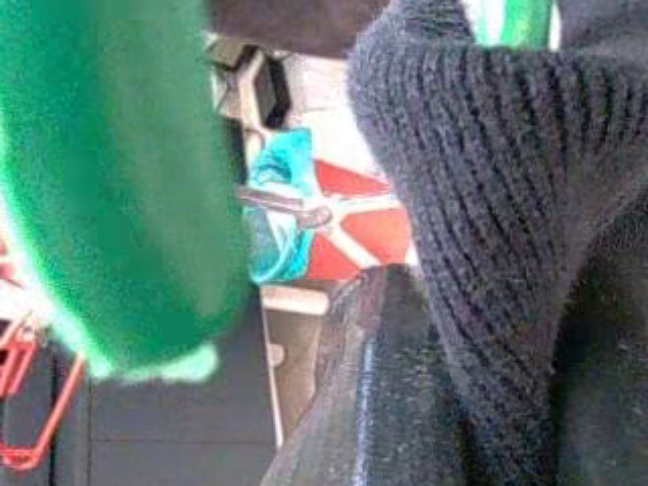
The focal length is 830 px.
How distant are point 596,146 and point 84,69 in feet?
0.13

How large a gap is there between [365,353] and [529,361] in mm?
14

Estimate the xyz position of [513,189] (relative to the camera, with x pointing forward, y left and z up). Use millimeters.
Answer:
(58, -14, 4)

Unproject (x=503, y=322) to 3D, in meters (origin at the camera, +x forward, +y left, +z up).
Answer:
(0.061, -0.014, -0.006)

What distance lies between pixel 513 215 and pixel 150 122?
0.03 meters

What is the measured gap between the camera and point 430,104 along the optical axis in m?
0.06

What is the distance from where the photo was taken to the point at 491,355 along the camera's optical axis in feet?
0.20

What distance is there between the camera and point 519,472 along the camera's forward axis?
0.06 metres

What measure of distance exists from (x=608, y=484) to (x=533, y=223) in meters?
0.02

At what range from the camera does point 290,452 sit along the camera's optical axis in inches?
2.68

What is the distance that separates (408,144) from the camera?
6.2 cm

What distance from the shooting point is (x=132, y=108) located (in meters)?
0.07

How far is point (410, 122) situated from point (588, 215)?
0.02m

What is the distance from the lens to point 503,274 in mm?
60

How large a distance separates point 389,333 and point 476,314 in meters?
0.01

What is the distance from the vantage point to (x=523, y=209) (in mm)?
59

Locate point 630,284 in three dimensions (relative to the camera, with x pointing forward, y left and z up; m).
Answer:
(0.071, -0.028, -0.004)

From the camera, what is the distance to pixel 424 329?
0.225ft
